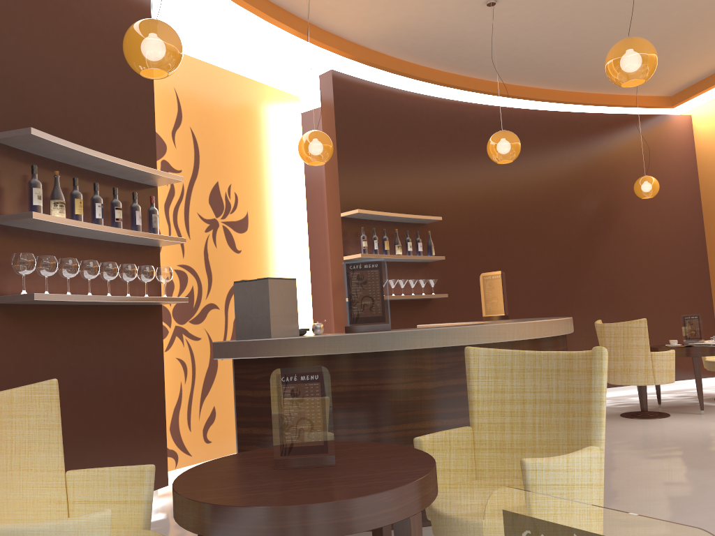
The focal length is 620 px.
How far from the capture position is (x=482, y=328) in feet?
10.9

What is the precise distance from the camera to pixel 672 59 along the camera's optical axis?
730 centimetres

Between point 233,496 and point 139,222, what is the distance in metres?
2.77

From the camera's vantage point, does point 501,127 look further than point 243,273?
Yes

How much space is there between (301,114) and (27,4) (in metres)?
4.30

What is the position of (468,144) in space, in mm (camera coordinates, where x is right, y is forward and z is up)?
(1373, 7636, 1520)

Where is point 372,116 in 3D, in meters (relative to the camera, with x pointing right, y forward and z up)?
(0.16, 6.80, 1.66)

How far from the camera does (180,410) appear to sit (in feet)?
17.8

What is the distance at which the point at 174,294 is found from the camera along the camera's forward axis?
5.50 metres

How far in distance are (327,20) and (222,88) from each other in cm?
127

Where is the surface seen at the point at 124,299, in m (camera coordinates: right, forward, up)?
(-1.44, 3.82, -0.19)

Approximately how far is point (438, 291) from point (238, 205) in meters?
2.49

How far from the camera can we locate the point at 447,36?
632cm

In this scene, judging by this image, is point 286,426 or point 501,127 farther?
point 501,127

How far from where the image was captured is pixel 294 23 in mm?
5663

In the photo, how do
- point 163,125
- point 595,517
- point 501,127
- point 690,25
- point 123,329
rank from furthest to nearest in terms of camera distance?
point 501,127
point 690,25
point 163,125
point 123,329
point 595,517

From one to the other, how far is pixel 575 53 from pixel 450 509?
6102 mm

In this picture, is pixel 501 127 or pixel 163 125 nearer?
pixel 163 125

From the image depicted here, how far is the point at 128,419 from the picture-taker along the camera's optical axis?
409 centimetres

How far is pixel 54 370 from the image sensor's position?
11.7 ft

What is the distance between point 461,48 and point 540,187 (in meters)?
2.31

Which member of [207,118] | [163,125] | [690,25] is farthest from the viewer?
[690,25]

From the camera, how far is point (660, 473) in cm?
422
